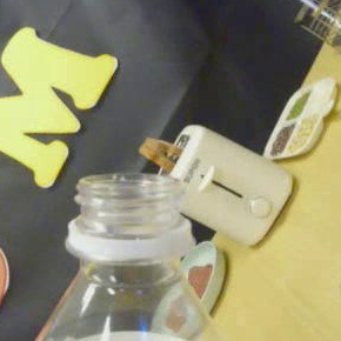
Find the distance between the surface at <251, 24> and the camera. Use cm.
around 79 cm
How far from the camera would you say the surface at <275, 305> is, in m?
around 0.40 m
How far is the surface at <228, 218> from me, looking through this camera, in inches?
around 19 in
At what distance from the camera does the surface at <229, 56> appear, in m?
around 0.79 m
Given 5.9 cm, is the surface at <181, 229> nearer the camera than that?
no
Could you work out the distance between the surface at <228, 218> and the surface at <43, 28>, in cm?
around 68 cm
